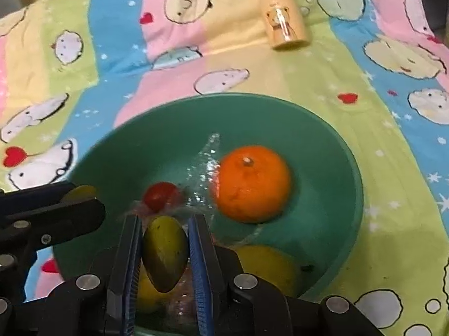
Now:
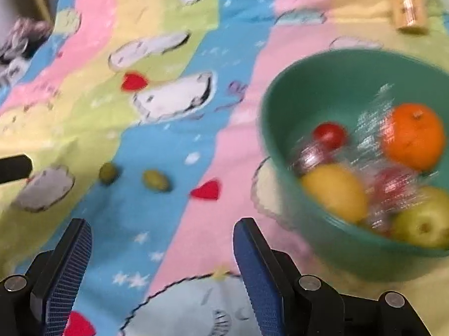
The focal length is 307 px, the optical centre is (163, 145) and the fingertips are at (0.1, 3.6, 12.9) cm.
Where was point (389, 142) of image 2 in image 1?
[216, 196]
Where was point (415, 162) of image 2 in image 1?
[246, 214]
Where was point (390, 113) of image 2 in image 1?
[217, 164]
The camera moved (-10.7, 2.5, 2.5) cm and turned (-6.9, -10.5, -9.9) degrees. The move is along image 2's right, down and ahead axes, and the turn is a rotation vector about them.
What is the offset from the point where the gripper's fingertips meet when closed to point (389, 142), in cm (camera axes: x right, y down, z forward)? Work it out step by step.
Same point in image 1: (216, 196)
Lens distortion: too large to triangulate
Depth ≈ 20.2 cm
Right of the camera ≈ 18.5 cm
Down from the camera ≈ -0.2 cm
Offset = (right, down, depth) - fingertips = (18.5, -0.2, 20.2) - (0.1, 3.6, 12.9) = (18.4, -3.8, 7.3) cm
Between the fingers? no
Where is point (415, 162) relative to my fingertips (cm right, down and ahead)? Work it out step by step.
Same point in image 1: (246, 214)
Lens distortion: too large to triangulate
Depth ≈ 18.5 cm
Right of the camera ≈ 20.3 cm
Down from the camera ≈ 1.4 cm
Offset = (right, down, depth) - fingertips = (20.3, 1.4, 18.5) - (0.1, 3.6, 12.9) = (20.2, -2.2, 5.6) cm
Between the fingers? no
